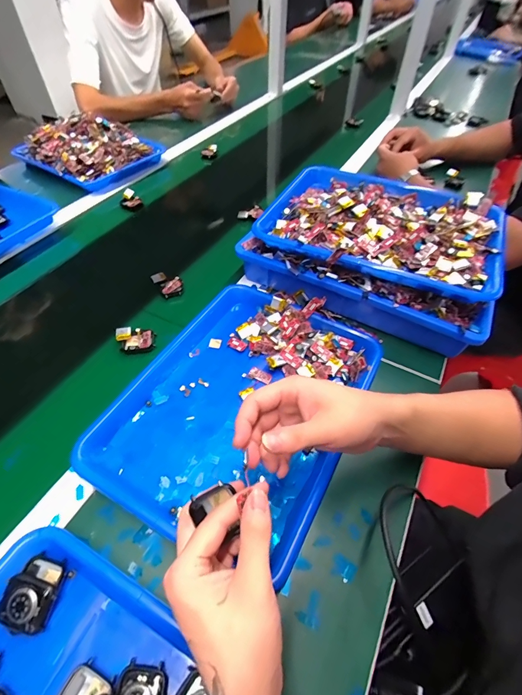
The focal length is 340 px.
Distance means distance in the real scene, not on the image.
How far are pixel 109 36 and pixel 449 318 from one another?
1224 millimetres

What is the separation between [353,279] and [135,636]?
45.5 cm

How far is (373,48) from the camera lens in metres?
1.758

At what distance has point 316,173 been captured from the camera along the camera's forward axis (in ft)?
1.975

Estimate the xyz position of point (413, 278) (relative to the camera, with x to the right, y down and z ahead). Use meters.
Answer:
(0.188, -0.086, 0.420)

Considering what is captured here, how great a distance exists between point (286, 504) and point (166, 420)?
0.549 feet

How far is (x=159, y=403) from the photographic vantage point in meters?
0.418

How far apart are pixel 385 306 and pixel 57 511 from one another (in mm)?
448

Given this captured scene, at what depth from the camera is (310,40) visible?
1.900 meters

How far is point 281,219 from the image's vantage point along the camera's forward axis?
0.541m

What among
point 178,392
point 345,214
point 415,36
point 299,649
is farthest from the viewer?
point 415,36

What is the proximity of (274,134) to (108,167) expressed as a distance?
2.348 feet

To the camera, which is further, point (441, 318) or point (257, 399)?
point (441, 318)

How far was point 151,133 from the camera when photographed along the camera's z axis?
1.007m

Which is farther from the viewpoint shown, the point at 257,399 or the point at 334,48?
the point at 334,48

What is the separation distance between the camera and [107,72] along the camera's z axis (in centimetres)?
104.3

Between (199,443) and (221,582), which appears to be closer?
(221,582)

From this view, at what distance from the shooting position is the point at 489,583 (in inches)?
11.59

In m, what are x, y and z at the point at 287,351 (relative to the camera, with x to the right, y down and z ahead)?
(0.035, 0.006, 0.449)

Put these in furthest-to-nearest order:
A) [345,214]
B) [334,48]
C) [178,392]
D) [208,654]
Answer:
[334,48]
[345,214]
[178,392]
[208,654]

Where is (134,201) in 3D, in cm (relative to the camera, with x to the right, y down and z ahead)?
(-26.6, -30.7, 71.4)

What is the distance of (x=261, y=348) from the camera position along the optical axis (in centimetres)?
46.2

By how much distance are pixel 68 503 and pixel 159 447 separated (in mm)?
101
